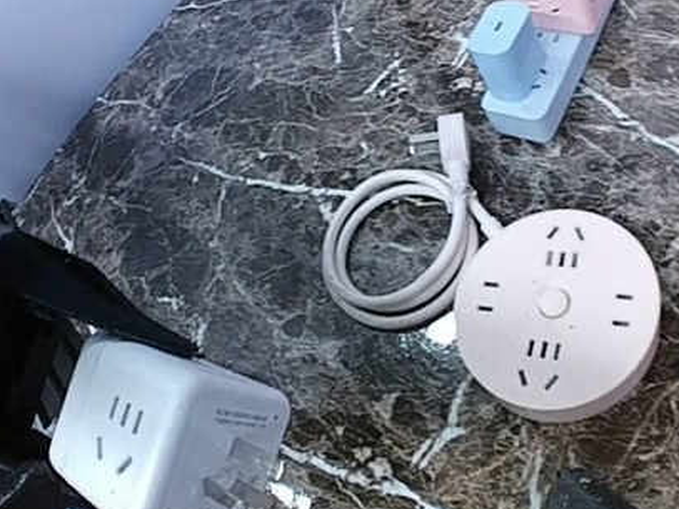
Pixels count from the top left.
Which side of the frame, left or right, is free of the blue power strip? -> left
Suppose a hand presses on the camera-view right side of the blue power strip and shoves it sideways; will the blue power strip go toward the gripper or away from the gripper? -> toward the gripper
